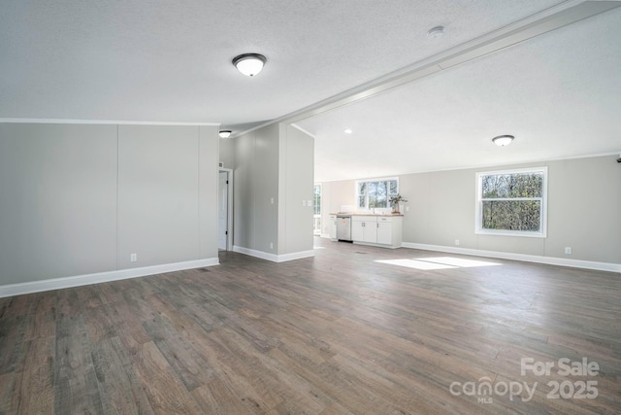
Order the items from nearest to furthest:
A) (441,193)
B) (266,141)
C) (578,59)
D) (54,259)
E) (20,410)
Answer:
(20,410), (578,59), (54,259), (266,141), (441,193)

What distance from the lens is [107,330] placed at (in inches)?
94.6

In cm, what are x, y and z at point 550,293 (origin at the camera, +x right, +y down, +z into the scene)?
(316, 114, 355)

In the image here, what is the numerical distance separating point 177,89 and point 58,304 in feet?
9.14

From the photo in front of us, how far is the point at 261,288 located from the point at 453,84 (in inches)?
147

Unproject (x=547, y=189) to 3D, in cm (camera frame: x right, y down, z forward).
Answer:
(495, -38, 564)

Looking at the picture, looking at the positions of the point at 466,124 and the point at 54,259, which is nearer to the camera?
the point at 54,259

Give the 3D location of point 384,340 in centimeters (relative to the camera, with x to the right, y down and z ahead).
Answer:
(62, 111, 225)

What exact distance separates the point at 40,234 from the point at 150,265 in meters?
1.39

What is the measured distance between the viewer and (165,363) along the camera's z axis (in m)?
1.90

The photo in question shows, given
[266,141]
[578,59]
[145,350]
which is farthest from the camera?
[266,141]

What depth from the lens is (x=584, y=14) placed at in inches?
86.4

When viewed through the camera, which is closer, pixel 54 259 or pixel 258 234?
pixel 54 259

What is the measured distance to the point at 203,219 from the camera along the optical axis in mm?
4887

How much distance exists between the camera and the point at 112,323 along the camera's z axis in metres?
2.56

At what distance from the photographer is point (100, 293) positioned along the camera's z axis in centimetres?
343

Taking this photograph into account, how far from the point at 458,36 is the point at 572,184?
16.0 feet

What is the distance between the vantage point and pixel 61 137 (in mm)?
3715

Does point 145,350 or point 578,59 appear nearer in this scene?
point 145,350

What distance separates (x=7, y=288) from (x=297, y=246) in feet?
13.8

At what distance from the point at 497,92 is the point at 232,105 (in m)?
3.68

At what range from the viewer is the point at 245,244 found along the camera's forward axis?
620 centimetres

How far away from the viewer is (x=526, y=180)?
5.99 metres
